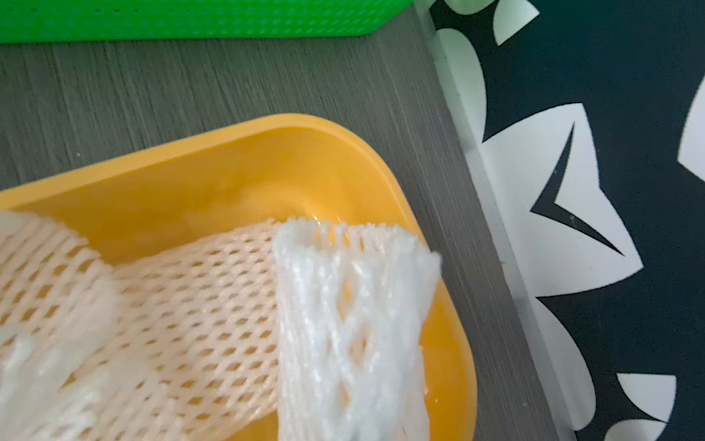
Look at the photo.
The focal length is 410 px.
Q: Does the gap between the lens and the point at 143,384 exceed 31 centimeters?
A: No
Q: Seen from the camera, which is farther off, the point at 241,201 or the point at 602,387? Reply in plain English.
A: I think the point at 602,387.
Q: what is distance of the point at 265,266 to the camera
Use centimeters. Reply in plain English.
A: About 18.9 centimeters from the camera.
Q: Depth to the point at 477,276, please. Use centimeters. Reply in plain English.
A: Roughly 28.7 centimeters from the viewpoint.
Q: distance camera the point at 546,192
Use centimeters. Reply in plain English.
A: Somewhere near 30.4 centimeters.
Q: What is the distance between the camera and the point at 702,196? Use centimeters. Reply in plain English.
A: About 22.7 centimeters from the camera.
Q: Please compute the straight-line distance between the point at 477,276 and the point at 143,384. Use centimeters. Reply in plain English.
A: Around 21.5 centimeters, point to point.
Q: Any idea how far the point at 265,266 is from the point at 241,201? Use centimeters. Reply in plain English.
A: Close to 3.9 centimeters.
